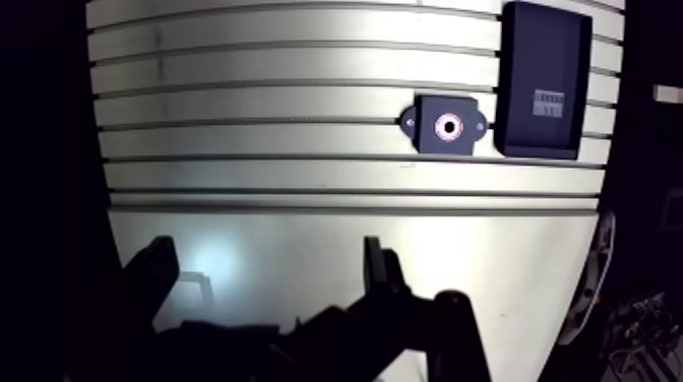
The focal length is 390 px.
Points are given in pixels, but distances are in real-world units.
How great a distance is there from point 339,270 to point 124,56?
44.8cm

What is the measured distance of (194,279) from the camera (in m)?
0.586

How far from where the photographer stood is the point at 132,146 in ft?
1.687

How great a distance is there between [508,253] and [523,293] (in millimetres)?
95

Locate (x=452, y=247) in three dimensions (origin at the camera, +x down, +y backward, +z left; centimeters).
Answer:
(6.9, -56.3, -17.2)

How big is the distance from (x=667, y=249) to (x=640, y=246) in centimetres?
27.5

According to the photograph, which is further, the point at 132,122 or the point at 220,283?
the point at 220,283

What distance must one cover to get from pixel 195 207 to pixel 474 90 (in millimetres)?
426

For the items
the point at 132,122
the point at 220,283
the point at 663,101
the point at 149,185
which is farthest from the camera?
the point at 663,101

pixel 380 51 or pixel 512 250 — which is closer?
pixel 380 51

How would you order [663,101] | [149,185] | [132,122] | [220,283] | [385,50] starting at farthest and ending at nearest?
[663,101] > [220,283] > [149,185] > [132,122] > [385,50]

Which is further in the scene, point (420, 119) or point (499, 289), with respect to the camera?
point (499, 289)

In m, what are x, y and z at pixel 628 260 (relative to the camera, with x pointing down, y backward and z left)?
(0.325, -1.685, -1.601)

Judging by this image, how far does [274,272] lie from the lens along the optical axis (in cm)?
57.9

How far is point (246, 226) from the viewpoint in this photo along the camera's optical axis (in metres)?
0.547

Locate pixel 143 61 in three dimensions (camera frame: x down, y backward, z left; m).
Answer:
(-0.193, -0.465, 0.267)

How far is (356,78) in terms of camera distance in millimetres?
479

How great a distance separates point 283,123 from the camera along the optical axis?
1.650 feet

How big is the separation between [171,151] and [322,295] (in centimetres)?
31.5

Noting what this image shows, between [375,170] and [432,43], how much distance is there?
187 millimetres

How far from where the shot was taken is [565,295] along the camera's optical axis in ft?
1.968

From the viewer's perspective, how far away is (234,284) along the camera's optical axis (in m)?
0.589

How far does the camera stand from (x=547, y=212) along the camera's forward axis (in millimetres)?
544
